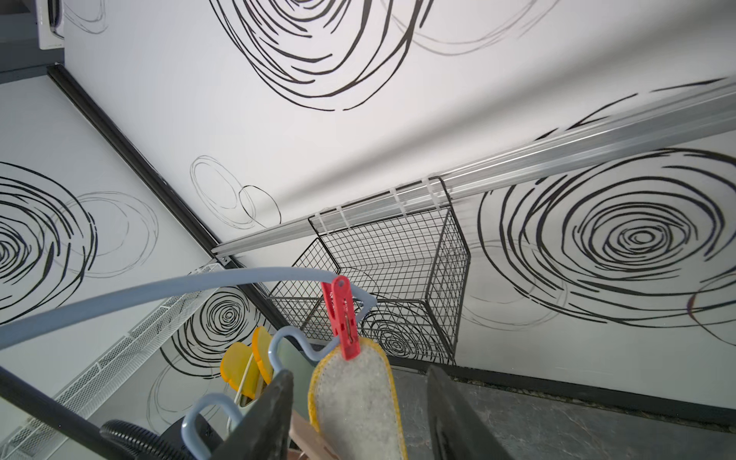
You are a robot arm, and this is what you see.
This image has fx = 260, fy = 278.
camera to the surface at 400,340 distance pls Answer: 64 cm
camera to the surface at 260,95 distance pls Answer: 40 cm
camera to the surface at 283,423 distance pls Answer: 8 cm
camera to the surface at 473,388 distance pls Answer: 50 cm
